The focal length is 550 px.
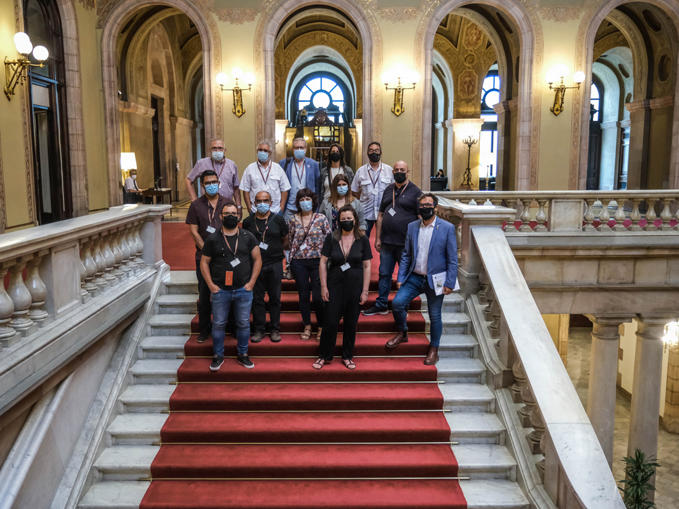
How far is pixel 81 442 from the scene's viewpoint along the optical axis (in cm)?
480

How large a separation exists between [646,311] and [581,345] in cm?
1040

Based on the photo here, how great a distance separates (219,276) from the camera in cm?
531

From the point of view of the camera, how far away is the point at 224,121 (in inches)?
511

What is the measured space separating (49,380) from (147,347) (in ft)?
5.48

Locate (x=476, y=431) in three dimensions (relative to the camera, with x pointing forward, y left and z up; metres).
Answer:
(5.02, -1.24, -1.61)

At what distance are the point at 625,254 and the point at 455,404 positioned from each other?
4.41 metres

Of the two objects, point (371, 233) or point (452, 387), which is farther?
point (371, 233)

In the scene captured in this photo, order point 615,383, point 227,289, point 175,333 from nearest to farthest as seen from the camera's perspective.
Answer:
1. point 227,289
2. point 175,333
3. point 615,383

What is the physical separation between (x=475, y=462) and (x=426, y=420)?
60 cm

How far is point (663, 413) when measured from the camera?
41.9ft

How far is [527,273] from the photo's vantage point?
8268 mm

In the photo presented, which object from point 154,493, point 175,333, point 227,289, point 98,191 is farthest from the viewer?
point 98,191

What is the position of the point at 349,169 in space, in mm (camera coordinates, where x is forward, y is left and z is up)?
(6889, -126, 1070)

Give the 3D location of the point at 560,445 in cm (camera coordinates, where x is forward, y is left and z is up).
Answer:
(404, -161, -139)

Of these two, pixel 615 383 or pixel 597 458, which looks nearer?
pixel 597 458

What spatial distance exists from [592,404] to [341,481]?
5.45 m

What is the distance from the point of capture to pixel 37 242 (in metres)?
4.18

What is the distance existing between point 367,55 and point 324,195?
7240 mm

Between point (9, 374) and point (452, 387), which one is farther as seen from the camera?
point (452, 387)

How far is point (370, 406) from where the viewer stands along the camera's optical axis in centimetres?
531

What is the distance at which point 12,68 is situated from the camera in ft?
28.8

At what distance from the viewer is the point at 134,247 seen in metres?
6.51
